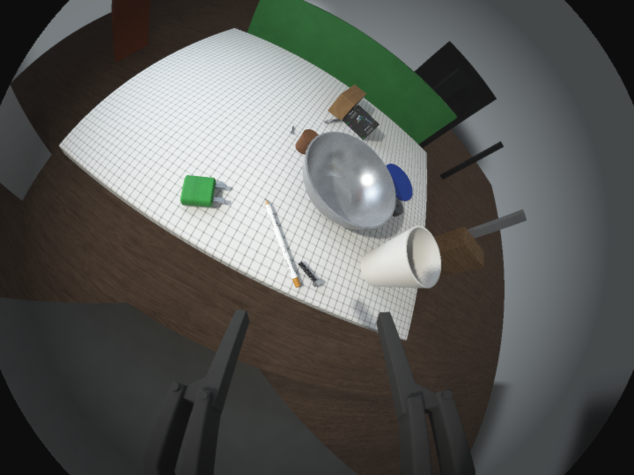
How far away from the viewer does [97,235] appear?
2.402 ft

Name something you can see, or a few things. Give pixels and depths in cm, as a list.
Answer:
- cylinder (305,141): 33.7 cm
- charger (200,191): 25.0 cm
- bowl (348,181): 39.1 cm
- pen (282,244): 29.5 cm
- gear (398,208): 42.3 cm
- cup (395,265): 27.3 cm

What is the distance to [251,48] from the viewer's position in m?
0.397

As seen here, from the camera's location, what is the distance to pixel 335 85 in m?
0.492

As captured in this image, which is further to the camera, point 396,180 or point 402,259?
point 396,180

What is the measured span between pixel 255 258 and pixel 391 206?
0.765 ft

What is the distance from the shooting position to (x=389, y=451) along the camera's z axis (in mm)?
1129

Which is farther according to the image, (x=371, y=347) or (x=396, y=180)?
(x=371, y=347)

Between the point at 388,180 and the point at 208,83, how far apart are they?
0.411 m

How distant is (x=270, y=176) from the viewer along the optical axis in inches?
12.77

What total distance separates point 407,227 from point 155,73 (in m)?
0.657

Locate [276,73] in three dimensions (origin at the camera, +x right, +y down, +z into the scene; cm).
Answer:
(-9.9, -39.7, 40.4)

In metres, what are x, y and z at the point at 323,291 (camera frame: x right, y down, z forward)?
(0.010, 0.081, 0.313)

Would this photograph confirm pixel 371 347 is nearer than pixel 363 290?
No

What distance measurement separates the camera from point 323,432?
3.275ft

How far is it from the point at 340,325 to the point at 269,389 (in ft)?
2.232

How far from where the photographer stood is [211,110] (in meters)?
0.303

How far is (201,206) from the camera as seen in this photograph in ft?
0.839
